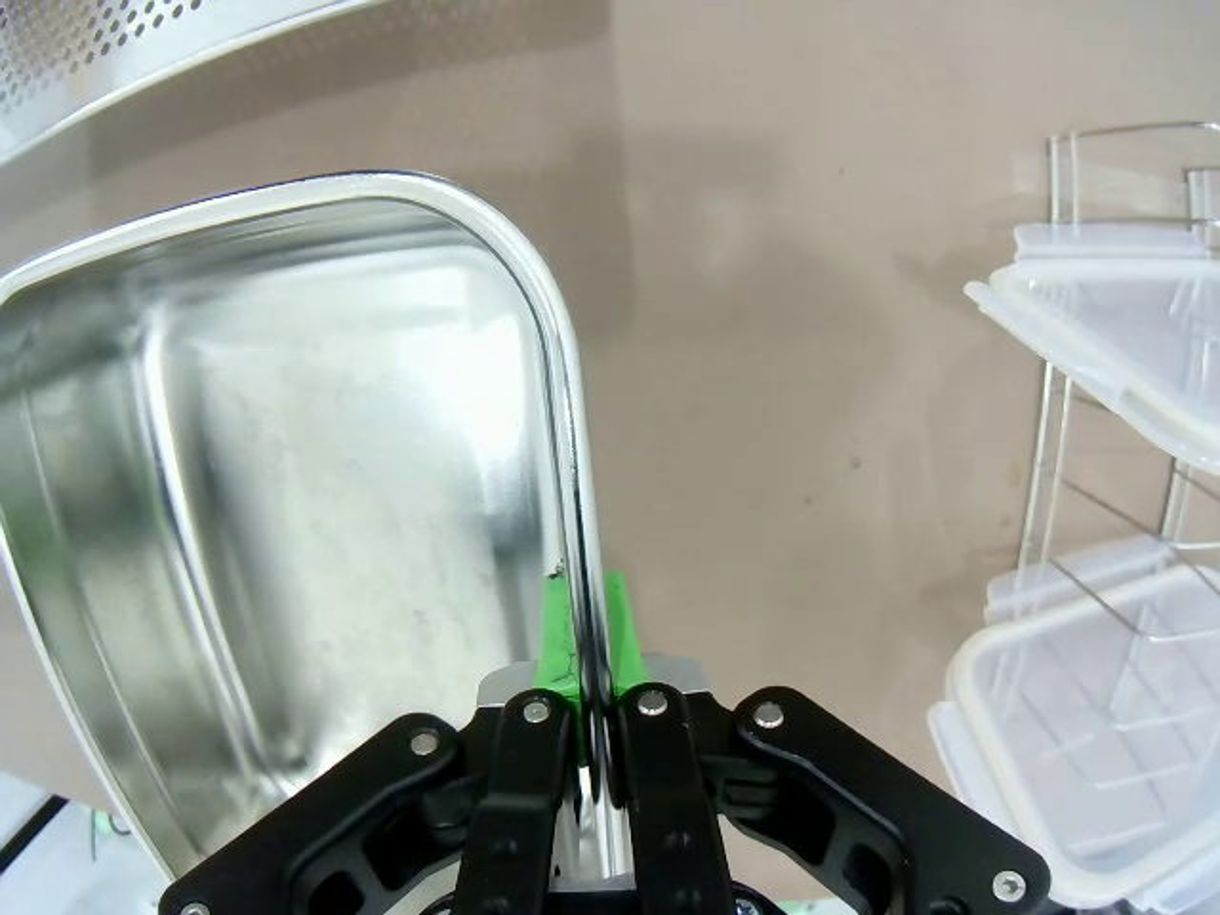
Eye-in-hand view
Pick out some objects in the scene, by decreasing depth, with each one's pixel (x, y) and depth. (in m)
1. clear plastic lid: [1137, 326], 0.249 m
2. clear plastic lid: [1095, 725], 0.215 m
3. metal wire rack: [1087, 849], 0.174 m

